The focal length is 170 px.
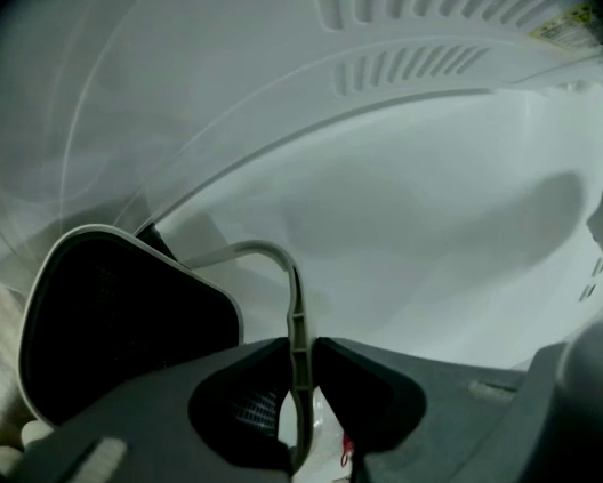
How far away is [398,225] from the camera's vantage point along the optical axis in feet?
0.754

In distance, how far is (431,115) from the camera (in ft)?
0.522

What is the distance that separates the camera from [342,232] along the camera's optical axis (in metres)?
0.251

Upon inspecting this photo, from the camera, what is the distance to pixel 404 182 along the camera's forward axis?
0.667 ft

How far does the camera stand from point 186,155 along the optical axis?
0.213 m

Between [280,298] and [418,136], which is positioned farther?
[280,298]

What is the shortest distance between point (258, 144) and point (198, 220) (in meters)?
0.182

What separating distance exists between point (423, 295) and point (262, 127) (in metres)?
0.371

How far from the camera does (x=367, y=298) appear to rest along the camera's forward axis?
0.973 ft

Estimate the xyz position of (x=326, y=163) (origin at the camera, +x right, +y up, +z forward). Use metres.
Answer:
(0.032, 0.101, 0.214)

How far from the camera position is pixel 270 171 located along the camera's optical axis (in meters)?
0.230

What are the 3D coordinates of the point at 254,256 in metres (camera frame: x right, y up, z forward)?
(-0.085, -0.026, 0.302)

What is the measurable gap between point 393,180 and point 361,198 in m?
0.048

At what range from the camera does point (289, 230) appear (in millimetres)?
265

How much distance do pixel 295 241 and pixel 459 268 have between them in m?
0.290

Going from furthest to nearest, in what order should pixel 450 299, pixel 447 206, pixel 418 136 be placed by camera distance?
pixel 450 299
pixel 447 206
pixel 418 136

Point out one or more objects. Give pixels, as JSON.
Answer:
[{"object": "pale strap handle", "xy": [278, 259]}]

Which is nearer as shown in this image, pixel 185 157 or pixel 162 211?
pixel 185 157
